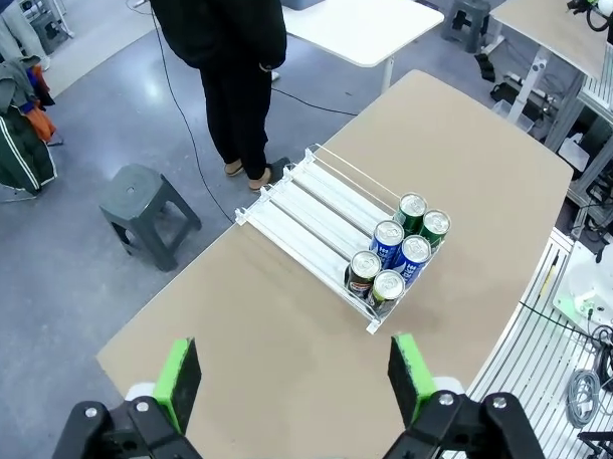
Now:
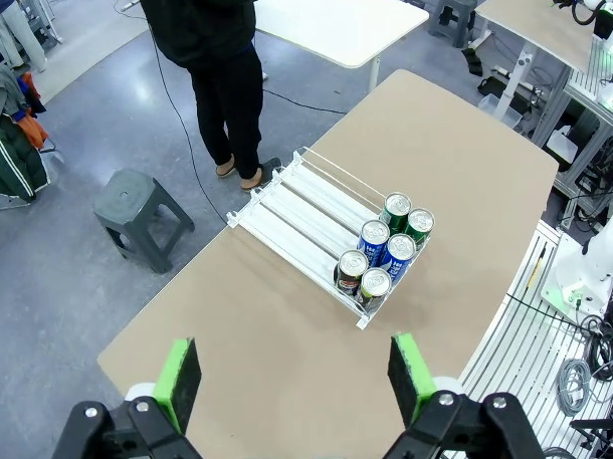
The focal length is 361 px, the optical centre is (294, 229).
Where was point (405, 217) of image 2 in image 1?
[420, 218]
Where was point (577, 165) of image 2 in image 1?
[588, 173]
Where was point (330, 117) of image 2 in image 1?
[341, 118]
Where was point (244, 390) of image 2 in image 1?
[248, 393]
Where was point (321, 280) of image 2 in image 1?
[331, 282]
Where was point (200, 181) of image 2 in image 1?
[206, 181]
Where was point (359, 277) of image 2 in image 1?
[371, 279]
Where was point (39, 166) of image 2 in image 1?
[46, 159]
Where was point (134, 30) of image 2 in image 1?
[146, 26]
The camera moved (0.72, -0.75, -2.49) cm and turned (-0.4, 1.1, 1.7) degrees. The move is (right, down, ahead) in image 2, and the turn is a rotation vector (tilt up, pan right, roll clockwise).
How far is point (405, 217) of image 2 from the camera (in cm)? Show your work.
In image 1: (420, 218)
Lens distortion: small
Corrected for the turn = (420, 218) rotated by (0.4, -1.1, -1.7) degrees = (412, 212)
Parallax in x = 412 - 405 = 7 px, too small to triangulate
Estimated depth ≈ 65.1 cm
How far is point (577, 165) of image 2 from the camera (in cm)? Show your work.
In image 1: (588, 173)
Lens distortion: too large to triangulate
Estimated depth ≈ 155.1 cm
